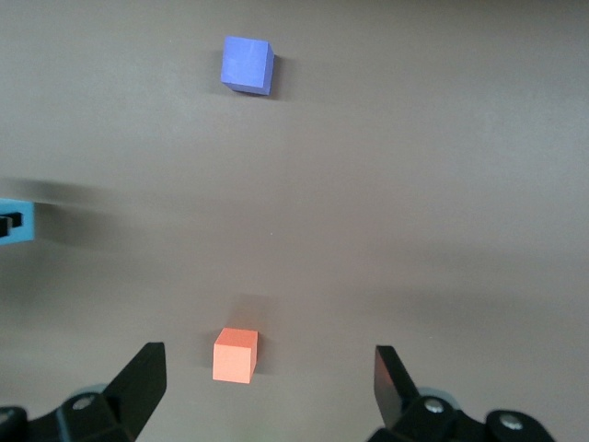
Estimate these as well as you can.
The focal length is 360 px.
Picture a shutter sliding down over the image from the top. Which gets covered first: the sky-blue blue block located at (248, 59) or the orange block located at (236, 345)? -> the sky-blue blue block
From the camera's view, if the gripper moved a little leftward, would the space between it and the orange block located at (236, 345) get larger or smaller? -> smaller
